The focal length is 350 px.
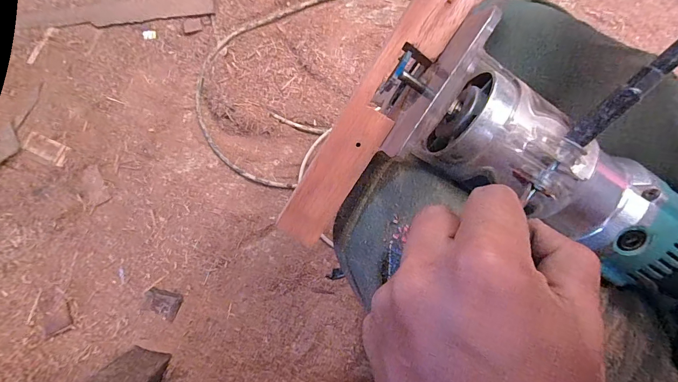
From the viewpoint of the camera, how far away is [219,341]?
548 millimetres

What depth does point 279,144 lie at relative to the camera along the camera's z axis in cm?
62.6

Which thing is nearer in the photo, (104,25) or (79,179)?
(79,179)

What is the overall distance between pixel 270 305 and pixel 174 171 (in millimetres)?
296

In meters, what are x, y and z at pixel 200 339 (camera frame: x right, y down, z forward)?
(-0.218, 0.234, 0.544)

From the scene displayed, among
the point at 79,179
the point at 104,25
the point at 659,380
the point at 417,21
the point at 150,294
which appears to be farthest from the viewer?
the point at 104,25

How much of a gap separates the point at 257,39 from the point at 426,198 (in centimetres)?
58.2

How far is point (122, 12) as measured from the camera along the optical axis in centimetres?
71.1

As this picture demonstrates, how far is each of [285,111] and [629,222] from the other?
0.533 metres

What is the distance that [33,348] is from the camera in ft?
1.691

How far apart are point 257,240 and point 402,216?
1.411ft

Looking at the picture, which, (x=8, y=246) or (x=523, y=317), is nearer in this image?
(x=523, y=317)

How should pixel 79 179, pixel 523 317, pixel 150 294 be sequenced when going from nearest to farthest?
pixel 523 317 → pixel 150 294 → pixel 79 179

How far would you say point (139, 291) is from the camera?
56.6 cm

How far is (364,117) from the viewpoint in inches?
8.40

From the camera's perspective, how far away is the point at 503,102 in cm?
19.0

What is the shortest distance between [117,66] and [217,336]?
545 millimetres

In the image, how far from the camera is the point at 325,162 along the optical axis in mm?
222

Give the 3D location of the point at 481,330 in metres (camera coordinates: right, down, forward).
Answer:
(0.042, 0.041, 0.102)

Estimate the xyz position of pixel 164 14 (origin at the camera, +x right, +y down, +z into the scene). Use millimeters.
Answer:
(-353, -355, 697)

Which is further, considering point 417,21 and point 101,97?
point 101,97

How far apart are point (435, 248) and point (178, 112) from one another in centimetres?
64.5

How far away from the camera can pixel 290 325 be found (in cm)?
56.5
